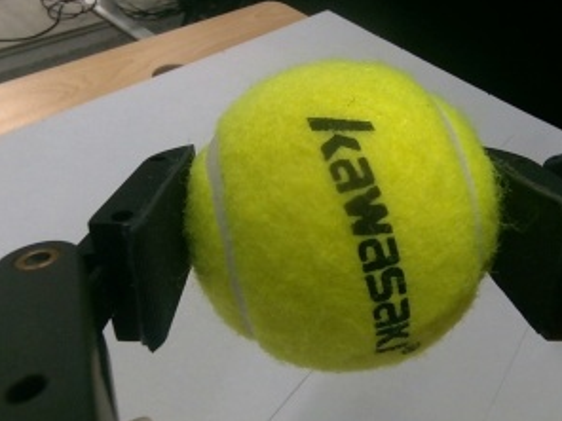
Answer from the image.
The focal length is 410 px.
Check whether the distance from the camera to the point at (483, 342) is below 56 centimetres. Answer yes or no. yes
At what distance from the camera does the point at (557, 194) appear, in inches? Its depth is about 3.1 inches.
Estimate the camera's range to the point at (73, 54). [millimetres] Approximately 1677 millimetres.
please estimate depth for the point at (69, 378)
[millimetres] The camera is 53 millimetres from the point at (69, 378).
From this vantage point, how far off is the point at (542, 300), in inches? 3.2 inches, roughly.
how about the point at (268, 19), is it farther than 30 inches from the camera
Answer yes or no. no
